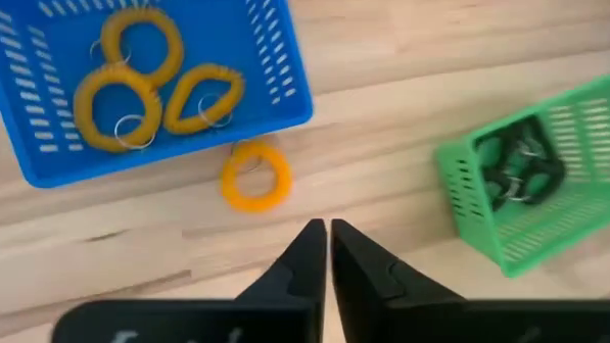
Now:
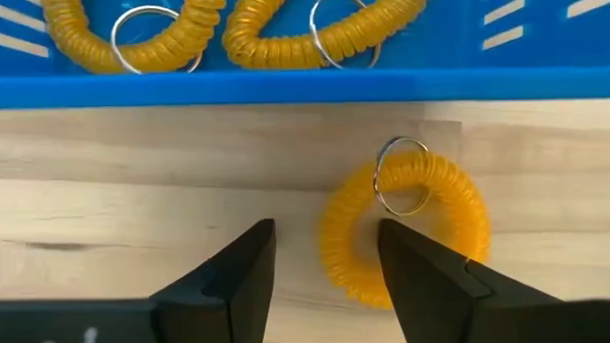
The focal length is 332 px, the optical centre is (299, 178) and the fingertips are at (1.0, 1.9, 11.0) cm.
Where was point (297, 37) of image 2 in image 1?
[195, 117]
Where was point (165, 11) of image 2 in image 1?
[138, 118]
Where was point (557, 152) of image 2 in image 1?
[317, 136]
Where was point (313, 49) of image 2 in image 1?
[203, 121]
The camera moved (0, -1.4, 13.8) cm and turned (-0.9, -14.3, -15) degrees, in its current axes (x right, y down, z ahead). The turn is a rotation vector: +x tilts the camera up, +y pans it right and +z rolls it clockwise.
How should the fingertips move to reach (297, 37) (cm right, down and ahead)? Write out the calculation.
Same point in image 1: (195, 117)
Lens distortion: small
Without the rotation = (195, 117) rotated by (0.9, 14.3, 15) degrees = (299, 101)
Parallax in y = 101 - 37 = 64 px
Pixels from centre = 101 - 178 = -77 px
Depth = (focal length * move down - pixels from centre * move ahead) / parallax = (332 * (-1.4) - (-77) * 13.8) / 64 = (-464.8 - (-1062.6)) / 64 = 597.8 / 64 = 9.3 cm
Right of the camera = (x - centre x) * depth / focal length = (297 - 299) * 9.3 / 332 = -0.1 cm
Down from the camera = (y - centre y) * depth / focal length = (37 - 178) * 9.3 / 332 = -3.9 cm
From the fingertips = (right, down, depth) - fingertips = (-0.1, -3.9, 9.3) - (1.0, 1.9, 11.0) = (-1.1, -5.8, -1.7) cm
Between the fingers? no
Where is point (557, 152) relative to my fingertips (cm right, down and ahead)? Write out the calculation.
Same point in image 1: (317, 136)
Lens distortion: small
Without the rotation = (317, 136) rotated by (0.9, 14.3, 15) degrees = (414, 146)
Parallax in x = 414 - 557 = -143 px
Pixels from centre = 414 - 299 = 115 px
Depth = (focal length * move right - pixels from centre * move ahead) / parallax = (332 * 0 - 115 * 13.8) / (-143) = (0 - 1587) / (-143) = -1587 / (-143) = 11.1 cm
Right of the camera ~ 8.8 cm
Down from the camera ~ -0.9 cm
From the fingertips = (right, down, depth) - fingertips = (8.8, -0.9, 11.1) - (1.0, 1.9, 11.0) = (7.8, -2.8, 0.1) cm
Between the fingers? no
